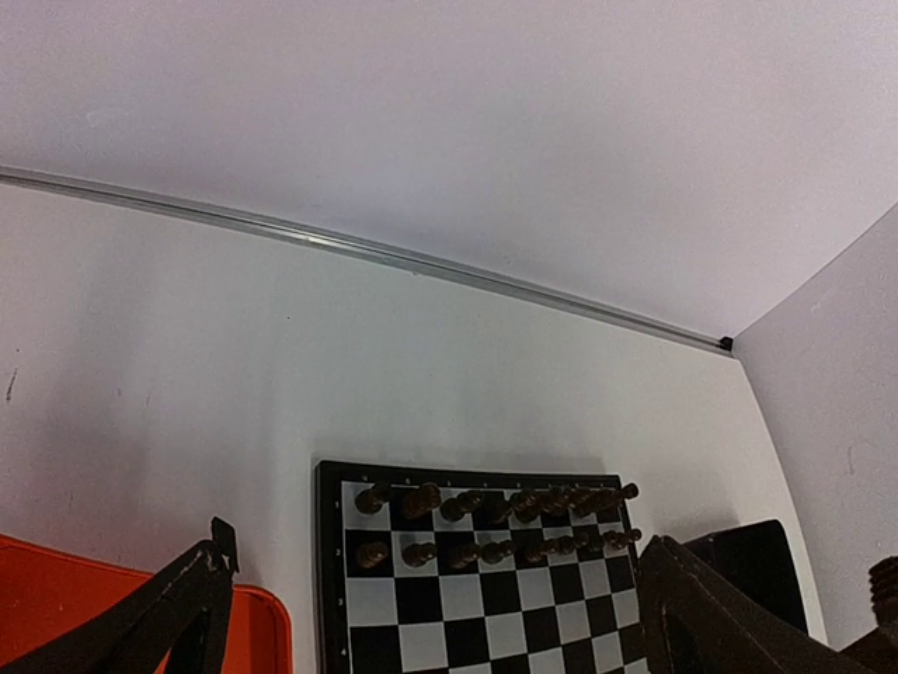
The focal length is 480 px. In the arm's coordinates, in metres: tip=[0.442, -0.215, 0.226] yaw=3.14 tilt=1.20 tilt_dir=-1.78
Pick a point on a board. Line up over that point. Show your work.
Board: pixel (556, 614)
Going straight down, the gripper lands at: (280, 618)
Offset right in the picture ≈ 0.206 m
Offset up in the picture ≈ 0.017 m
Picture right, in the arm's axes = (cos(yaw), sin(yaw)) = (cos(3.14), sin(3.14)) = (-1.000, 0.002)
Picture up, in the arm's axes = (-sin(yaw), cos(yaw)) = (-0.002, -1.000)
Move = offset right × picture right + offset up × picture up = 0.206 × (-1.000, 0.002) + 0.017 × (-0.002, -1.000) = (-0.206, -0.017) m
Target = tip + move = (0.442, -0.215) + (-0.206, -0.017) = (0.236, -0.232) m
Distance to move = √((-0.206)² + (-0.017)²) = 0.207 m
Lined up before the move (within 0.02 m)? 0.207 ≥ 0.02, so no
